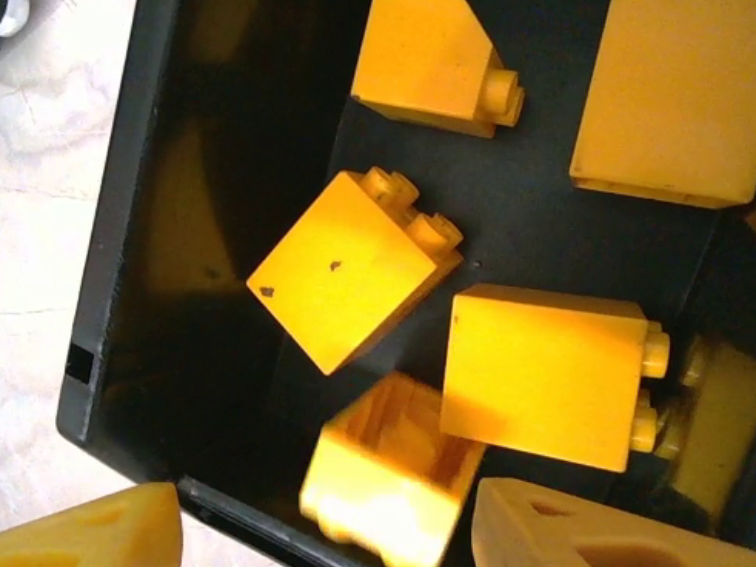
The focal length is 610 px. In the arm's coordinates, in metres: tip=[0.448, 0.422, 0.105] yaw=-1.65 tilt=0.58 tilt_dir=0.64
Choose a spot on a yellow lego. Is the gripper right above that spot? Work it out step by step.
Yellow lego: pixel (359, 261)
Where the gripper would land: (400, 442)
Gap right in the image ~ -0.012 m
Gap up in the image ~ 0.039 m
Image right, in the arm's axes = (cos(yaw), sin(yaw)) = (cos(-1.65), sin(-1.65)) = (-0.079, -0.997)
Image up, in the arm's axes = (-sin(yaw), cos(yaw)) = (0.997, -0.079)
Move = gap right * image right + gap up * image up = -0.012 * (-0.079, -0.997) + 0.039 * (0.997, -0.079) = (0.040, 0.009) m
Target = tip + move = (0.448, 0.422) + (0.040, 0.009) = (0.488, 0.431) m
Length of the move = sqrt(0.040**2 + 0.009**2) = 0.041 m
Lined up (within 0.02 m)? 0.041 >= 0.02, so no
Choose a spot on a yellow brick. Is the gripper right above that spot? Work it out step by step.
Yellow brick: pixel (387, 484)
Where the gripper would land: (400, 442)
Gap right in the image ~ -0.001 m
Gap up in the image ~ -0.007 m
Image right, in the arm's axes = (cos(yaw), sin(yaw)) = (cos(-1.65), sin(-1.65)) = (-0.079, -0.997)
Image up, in the arm's axes = (-sin(yaw), cos(yaw)) = (0.997, -0.079)
Move = gap right * image right + gap up * image up = -0.001 * (-0.079, -0.997) + (-0.007) * (0.997, -0.079) = (-0.007, 0.002) m
Target = tip + move = (0.448, 0.422) + (-0.007, 0.002) = (0.441, 0.424) m
Length of the move = sqrt((-0.007)**2 + 0.002**2) = 0.007 m
Lined up (within 0.02 m)? 0.007 < 0.02, so yes
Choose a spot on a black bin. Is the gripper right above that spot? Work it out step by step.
Black bin: pixel (188, 389)
Where the gripper would land: (400, 442)
Gap right in the image ~ -0.053 m
Gap up in the image ~ 0.009 m
Image right, in the arm's axes = (cos(yaw), sin(yaw)) = (cos(-1.65), sin(-1.65)) = (-0.079, -0.997)
Image up, in the arm's axes = (-sin(yaw), cos(yaw)) = (0.997, -0.079)
Move = gap right * image right + gap up * image up = -0.053 * (-0.079, -0.997) + 0.009 * (0.997, -0.079) = (0.013, 0.052) m
Target = tip + move = (0.448, 0.422) + (0.013, 0.052) = (0.461, 0.474) m
Length of the move = sqrt(0.013**2 + 0.052**2) = 0.054 m
Lined up (within 0.02 m)? 0.054 >= 0.02, so no
